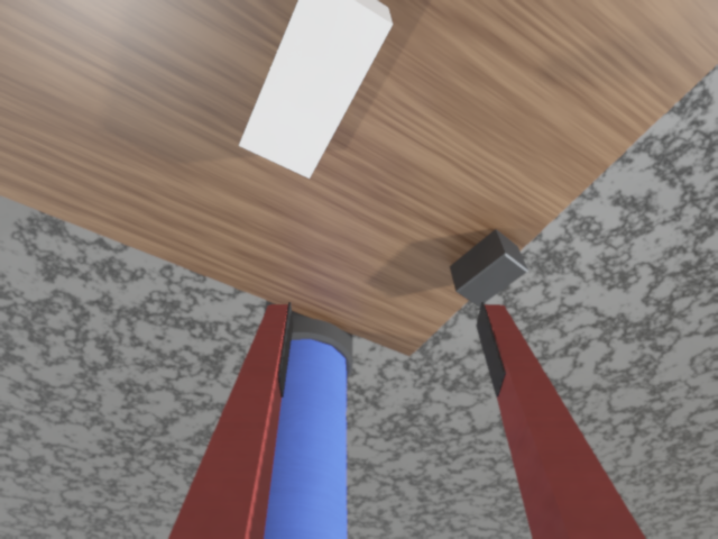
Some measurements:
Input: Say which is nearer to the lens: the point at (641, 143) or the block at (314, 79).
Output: the block at (314, 79)
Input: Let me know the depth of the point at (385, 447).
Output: 6.9ft
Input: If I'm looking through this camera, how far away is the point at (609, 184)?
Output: 4.0ft
